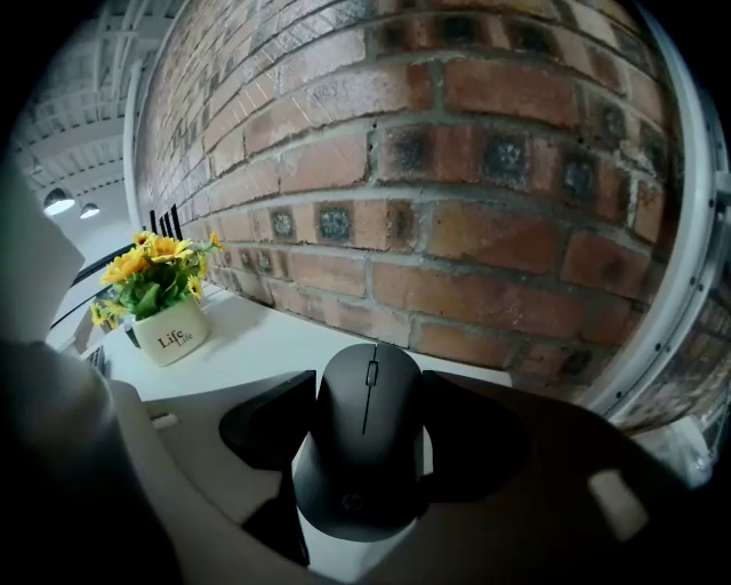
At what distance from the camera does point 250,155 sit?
0.556ft

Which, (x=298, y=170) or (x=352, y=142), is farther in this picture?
(x=298, y=170)

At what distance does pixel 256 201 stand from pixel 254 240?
0.064m

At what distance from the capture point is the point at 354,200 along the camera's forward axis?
150 mm

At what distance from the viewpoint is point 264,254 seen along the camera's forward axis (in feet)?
0.790

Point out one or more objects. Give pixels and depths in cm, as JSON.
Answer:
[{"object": "black mouse", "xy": [367, 441], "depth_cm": 6.8}]

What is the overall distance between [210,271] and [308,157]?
0.458 m

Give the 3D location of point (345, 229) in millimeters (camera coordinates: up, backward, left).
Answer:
(60, -168, 22)

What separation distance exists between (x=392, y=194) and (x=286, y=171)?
0.420 ft

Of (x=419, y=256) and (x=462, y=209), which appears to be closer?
(x=462, y=209)

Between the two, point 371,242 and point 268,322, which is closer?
point 371,242

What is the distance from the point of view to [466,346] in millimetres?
172

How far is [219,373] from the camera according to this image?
166 millimetres

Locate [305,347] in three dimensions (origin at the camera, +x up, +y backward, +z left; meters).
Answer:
(-0.079, -0.212, 0.081)

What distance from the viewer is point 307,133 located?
132 millimetres

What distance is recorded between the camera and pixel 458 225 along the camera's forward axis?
0.125m

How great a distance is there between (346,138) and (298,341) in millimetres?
242

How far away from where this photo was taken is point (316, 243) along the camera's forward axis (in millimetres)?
191
